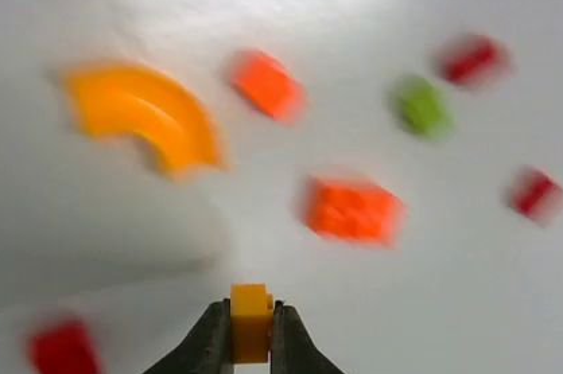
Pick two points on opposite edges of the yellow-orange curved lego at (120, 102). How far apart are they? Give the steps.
Physical size ≈ 4.2 cm
Edges: (66, 75), (218, 151)
Size in pixels = √((218 - 66)² + (151 - 75)²) = 170 px
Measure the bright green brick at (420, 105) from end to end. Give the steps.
Physical size ≈ 1.9 cm
Edges: (410, 78), (433, 136)
Size in pixels = √((433 - 410)² + (136 - 78)²) = 62 px
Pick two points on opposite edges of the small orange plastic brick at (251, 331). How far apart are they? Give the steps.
Physical size ≈ 2.1 cm
Edges: (251, 284), (251, 362)
Size in pixels = 362 - 284 = 78 px
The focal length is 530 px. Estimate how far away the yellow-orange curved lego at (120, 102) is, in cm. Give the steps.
Distance from the camera = focal length · physical size / size in pixels = 530 · 4.2 / 170 = 13.1 cm
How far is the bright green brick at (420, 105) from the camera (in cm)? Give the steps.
Distance from the camera = focal length · physical size / size in pixels = 530 · 1.9 / 62 = 16.2 cm
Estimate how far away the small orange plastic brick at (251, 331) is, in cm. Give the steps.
Distance from the camera = focal length · physical size / size in pixels = 530 · 2.1 / 78 = 14.3 cm
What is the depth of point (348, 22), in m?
0.144
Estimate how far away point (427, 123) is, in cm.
16.2
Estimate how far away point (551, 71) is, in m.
0.179
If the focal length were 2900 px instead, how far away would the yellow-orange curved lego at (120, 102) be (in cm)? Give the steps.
Distance from the camera = focal length · physical size / size in pixels = 2900 · 4.2 / 170 = 71.6 cm
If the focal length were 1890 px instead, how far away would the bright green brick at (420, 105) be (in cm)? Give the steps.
Distance from the camera = focal length · physical size / size in pixels = 1890 · 1.9 / 62 = 57.9 cm
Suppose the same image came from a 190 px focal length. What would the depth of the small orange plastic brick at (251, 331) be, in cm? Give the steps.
Distance from the camera = focal length · physical size / size in pixels = 190 · 2.1 / 78 = 5.1 cm
